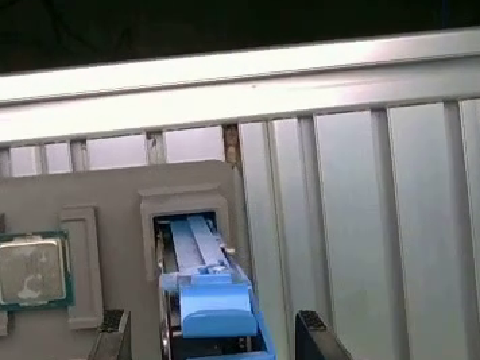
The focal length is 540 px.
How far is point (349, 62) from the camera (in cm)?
28.2
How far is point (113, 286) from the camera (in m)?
0.269
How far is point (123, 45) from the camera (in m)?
1.113
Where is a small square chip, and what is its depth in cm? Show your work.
Location: (31, 266)
Edges: (29, 234), (35, 308)
Span in the image = √((35 - 29)² + (308 - 234)²) = 74 px
Real span ≈ 3.6 cm
Depth = focal length × real span / span in the image = 540 × 3.6 / 74 = 26.3 cm
